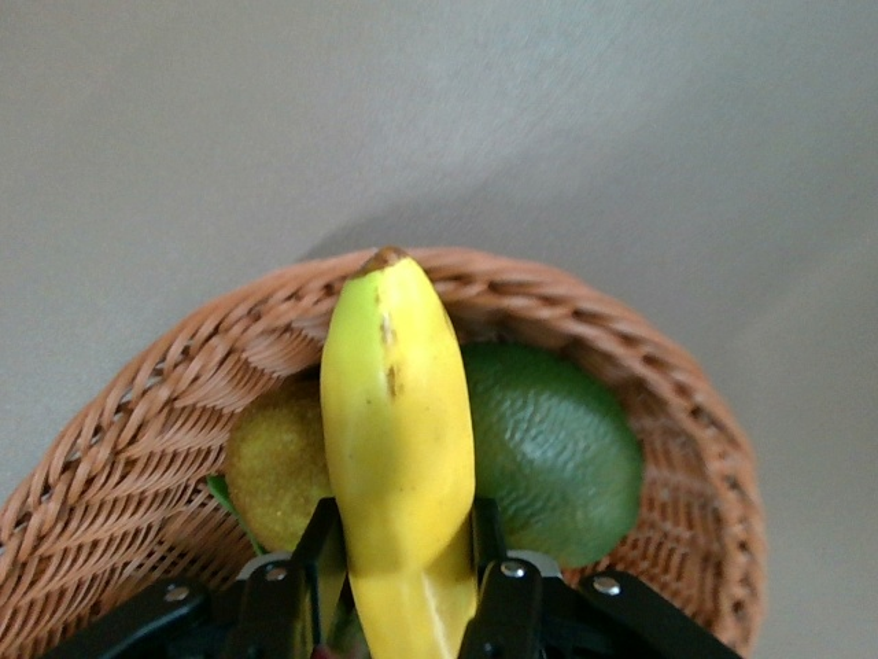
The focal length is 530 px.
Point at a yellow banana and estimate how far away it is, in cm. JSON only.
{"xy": [399, 427], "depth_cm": 12.0}
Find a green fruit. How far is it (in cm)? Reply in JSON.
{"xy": [556, 445], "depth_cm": 15.5}
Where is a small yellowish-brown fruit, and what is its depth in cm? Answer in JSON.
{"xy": [276, 474], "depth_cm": 16.7}
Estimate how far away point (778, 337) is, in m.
0.239
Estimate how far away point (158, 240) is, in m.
0.209
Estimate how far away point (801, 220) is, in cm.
23.1
